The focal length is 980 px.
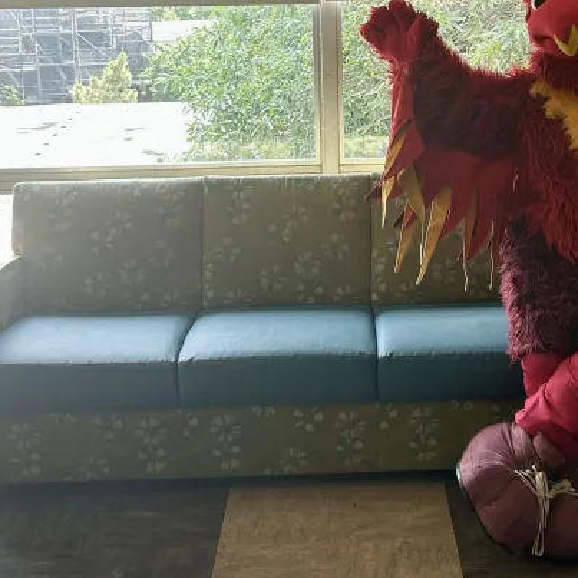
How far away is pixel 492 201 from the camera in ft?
8.23

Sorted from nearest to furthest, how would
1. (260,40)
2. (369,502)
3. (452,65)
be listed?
(452,65) → (369,502) → (260,40)

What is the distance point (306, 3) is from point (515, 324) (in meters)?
1.40

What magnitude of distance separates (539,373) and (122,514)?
1229 mm

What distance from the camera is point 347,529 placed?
8.88ft

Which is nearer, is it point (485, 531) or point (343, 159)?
point (485, 531)

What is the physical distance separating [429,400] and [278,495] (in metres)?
0.51

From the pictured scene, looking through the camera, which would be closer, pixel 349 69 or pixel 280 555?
pixel 280 555

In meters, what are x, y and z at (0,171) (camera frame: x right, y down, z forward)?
(-1.03, -0.43, 3.61)

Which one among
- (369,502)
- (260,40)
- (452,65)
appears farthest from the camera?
(260,40)

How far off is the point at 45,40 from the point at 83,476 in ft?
5.07

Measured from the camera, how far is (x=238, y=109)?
352 cm

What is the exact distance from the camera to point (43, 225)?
329 cm

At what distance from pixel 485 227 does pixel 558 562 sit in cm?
87

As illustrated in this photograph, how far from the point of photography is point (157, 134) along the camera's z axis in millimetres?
3573

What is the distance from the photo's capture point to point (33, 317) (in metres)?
3.22

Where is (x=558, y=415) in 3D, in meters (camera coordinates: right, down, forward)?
(0.68, 0.32, 2.45)

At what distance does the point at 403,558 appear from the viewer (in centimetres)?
255

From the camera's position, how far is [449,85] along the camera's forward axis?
2342 mm

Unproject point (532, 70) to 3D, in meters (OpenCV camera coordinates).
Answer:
(0.64, -0.57, 2.48)

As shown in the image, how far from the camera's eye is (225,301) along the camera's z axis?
326cm

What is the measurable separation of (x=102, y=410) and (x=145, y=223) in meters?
0.68
